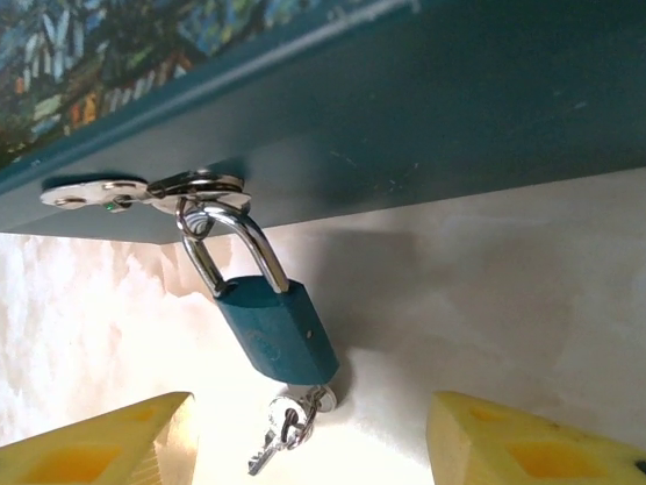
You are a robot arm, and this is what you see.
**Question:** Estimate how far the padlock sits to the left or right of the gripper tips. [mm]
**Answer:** Left: 9 millimetres

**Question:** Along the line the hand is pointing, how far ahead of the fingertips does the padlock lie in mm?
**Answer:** About 11 millimetres

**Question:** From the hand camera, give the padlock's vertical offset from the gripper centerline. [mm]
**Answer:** Up: 17 millimetres

